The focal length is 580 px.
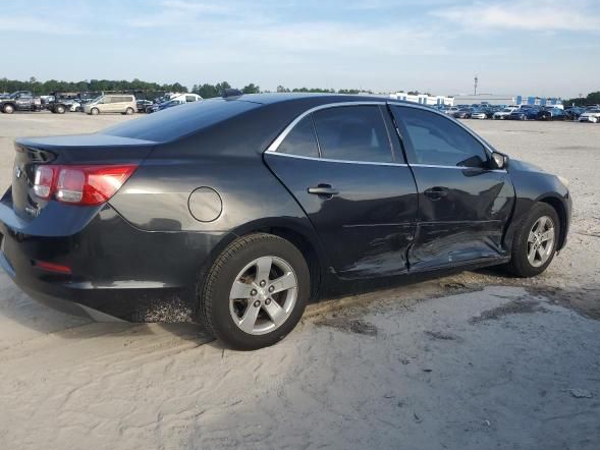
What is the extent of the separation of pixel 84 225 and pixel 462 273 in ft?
11.6

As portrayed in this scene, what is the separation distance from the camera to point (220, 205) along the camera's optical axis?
3.32 metres

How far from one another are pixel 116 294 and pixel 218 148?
103cm

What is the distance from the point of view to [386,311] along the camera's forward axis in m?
4.33

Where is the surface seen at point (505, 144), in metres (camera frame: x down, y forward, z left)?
(-3.16, 22.70, -8.03)

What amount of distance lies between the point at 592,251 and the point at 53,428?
5.46 metres

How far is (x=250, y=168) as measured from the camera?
3481mm

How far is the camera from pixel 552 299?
4.65 m

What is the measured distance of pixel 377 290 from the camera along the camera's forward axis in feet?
14.9

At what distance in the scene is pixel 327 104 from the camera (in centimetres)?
405

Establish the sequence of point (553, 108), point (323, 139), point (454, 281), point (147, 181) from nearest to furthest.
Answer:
point (147, 181) → point (323, 139) → point (454, 281) → point (553, 108)

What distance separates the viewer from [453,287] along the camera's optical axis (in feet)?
16.2

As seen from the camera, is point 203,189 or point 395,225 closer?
point 203,189

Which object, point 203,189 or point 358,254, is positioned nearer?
point 203,189

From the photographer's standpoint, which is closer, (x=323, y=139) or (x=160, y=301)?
(x=160, y=301)

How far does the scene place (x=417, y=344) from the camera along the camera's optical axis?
3.75 metres

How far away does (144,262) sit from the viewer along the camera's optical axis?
3181mm

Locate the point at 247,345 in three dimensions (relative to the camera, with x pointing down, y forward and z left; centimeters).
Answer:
(74, 355, 32)

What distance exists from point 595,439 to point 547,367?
73 cm

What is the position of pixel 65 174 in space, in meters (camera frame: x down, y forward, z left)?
(-0.27, 3.11, 1.26)

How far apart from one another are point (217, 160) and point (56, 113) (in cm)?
4951

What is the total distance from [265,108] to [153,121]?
0.86m

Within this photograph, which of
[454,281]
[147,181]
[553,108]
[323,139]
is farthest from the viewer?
[553,108]
